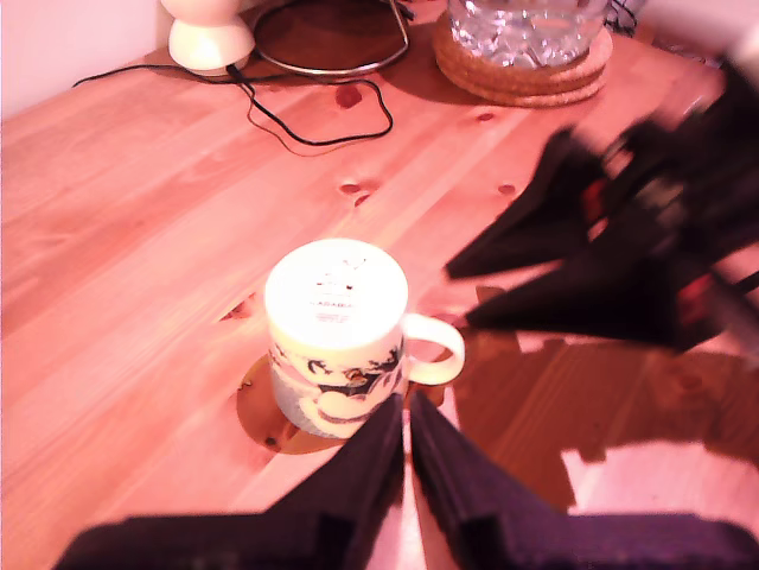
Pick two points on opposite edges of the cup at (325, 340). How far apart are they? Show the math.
True span ≈ 8.2 cm
Endpoints: (271, 371), (407, 295)
Apparent span = √((407 − 271)² + (371 − 295)²) = 156 px
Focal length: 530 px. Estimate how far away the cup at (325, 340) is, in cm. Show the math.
Distance from the camera = focal length × true span ÷ apparent span = 530 × 8.2 ÷ 156 = 27.9 cm
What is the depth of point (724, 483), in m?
0.294
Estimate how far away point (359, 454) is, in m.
0.098
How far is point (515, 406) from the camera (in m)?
0.318
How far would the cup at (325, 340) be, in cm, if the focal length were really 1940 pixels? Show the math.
Distance from the camera = focal length × true span ÷ apparent span = 1940 × 8.2 ÷ 156 = 102.0 cm
